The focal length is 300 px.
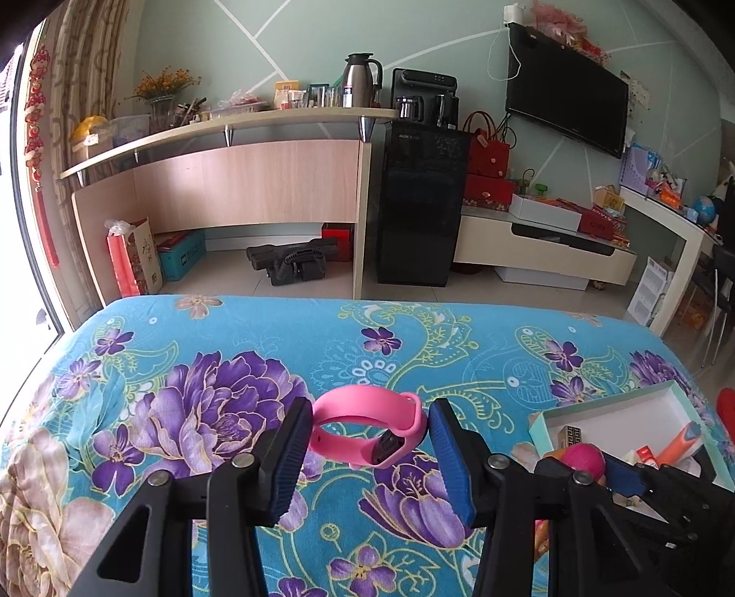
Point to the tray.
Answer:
(652, 403)

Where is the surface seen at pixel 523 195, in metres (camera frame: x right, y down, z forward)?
(0.867, -0.598, 1.438)

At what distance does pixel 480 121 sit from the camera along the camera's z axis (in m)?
1.24

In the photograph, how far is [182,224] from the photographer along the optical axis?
1.30m

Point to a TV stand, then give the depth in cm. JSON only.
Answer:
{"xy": [546, 241], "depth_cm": 126.2}

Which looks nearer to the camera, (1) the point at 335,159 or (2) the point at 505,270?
(1) the point at 335,159

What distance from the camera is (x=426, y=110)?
3.584 feet

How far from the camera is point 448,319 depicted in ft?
1.23

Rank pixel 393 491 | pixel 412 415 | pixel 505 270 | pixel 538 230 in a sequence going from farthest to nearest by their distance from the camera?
1. pixel 505 270
2. pixel 538 230
3. pixel 393 491
4. pixel 412 415

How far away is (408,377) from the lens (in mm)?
292

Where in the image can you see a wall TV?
(565, 101)

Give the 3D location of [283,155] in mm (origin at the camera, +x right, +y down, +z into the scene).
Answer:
(-367, -642, 1178)

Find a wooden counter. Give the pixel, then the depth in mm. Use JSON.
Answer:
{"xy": [246, 178], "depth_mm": 1218}

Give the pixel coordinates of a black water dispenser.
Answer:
[420, 202]

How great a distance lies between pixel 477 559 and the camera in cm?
13.9

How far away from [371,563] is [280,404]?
163 millimetres

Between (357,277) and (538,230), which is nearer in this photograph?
(357,277)

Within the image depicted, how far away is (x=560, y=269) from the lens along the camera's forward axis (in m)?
1.35

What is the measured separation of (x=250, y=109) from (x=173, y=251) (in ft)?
2.52

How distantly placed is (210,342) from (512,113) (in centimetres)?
162.6

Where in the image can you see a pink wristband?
(369,432)

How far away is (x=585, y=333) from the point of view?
1.203 feet

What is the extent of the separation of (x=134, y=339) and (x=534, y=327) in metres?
0.55
